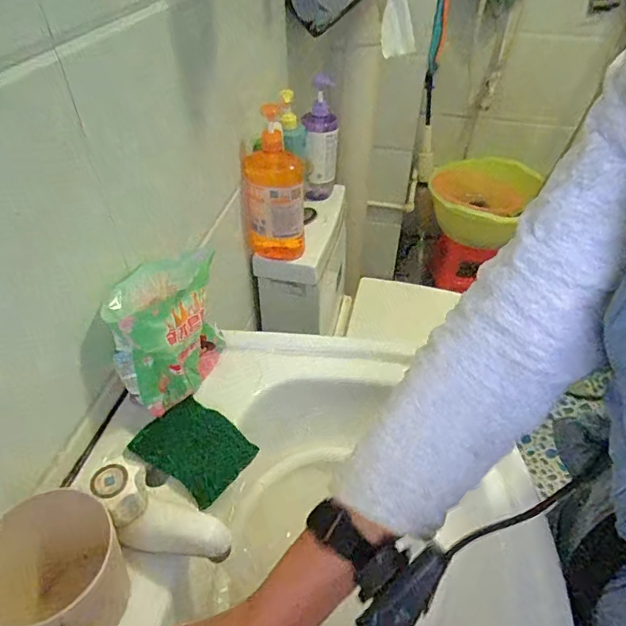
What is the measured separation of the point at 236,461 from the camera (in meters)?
0.488

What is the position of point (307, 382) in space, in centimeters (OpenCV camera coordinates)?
(-0.6, 8.7, 58.8)

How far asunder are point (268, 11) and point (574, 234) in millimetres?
857

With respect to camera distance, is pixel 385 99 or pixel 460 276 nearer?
pixel 385 99

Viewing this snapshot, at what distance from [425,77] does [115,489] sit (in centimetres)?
179.7

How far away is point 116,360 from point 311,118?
0.721m

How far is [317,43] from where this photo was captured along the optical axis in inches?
47.54

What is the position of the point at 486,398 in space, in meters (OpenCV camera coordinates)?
(0.115, 0.056, 0.310)

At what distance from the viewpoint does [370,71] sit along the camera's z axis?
150.6 cm

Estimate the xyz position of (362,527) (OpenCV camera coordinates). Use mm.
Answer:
(33, 144, 313)

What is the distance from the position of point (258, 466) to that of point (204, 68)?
1.938ft

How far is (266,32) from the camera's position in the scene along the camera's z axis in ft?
3.001

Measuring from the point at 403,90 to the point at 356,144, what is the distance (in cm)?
27.5

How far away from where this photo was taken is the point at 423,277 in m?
2.261

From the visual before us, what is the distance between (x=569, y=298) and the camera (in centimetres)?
26.6

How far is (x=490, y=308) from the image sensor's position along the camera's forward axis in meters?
0.301

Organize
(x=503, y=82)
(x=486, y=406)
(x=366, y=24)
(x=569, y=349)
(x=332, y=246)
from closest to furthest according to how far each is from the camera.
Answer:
(x=569, y=349)
(x=486, y=406)
(x=332, y=246)
(x=366, y=24)
(x=503, y=82)

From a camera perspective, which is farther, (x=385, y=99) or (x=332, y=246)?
(x=385, y=99)

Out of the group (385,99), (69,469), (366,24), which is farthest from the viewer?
(385,99)

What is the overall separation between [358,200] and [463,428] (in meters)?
1.590

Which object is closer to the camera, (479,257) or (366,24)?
(366,24)

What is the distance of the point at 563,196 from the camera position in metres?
0.264

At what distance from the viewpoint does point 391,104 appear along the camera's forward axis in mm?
1675
